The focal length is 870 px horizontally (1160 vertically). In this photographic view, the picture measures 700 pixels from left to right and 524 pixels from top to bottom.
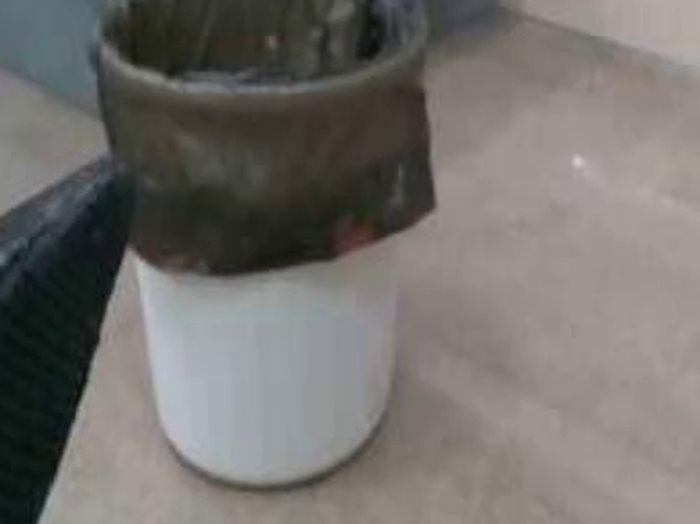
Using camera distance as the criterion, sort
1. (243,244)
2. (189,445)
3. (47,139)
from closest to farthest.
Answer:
1. (243,244)
2. (189,445)
3. (47,139)

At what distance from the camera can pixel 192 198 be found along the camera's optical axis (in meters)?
0.586

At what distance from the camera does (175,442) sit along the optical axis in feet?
2.249

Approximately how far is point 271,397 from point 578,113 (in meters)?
0.786

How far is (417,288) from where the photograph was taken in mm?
904

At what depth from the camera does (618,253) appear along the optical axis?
98.0 cm

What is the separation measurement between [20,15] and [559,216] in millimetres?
798

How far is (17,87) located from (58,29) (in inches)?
4.17

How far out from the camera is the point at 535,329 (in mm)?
861

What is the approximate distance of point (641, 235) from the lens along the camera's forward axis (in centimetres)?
101.2

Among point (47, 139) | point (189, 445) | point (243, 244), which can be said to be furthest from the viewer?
point (47, 139)

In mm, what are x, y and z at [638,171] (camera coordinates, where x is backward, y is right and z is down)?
(-1140, 389, -91)

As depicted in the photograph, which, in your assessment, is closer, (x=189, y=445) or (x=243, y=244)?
(x=243, y=244)

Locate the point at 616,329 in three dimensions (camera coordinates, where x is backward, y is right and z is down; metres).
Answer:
(-0.866, 0.270, 0.051)

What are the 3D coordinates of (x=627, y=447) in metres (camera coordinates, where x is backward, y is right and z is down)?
(-0.727, 0.235, 0.117)

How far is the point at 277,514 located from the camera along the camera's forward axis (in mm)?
657

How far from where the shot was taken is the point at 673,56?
1489mm

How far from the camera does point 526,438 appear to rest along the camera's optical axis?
2.398 feet

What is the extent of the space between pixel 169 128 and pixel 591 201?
64.8 centimetres

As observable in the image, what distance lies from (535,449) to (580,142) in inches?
22.21

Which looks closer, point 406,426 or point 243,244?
point 243,244

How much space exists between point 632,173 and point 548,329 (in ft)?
1.186

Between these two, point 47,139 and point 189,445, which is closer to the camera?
point 189,445
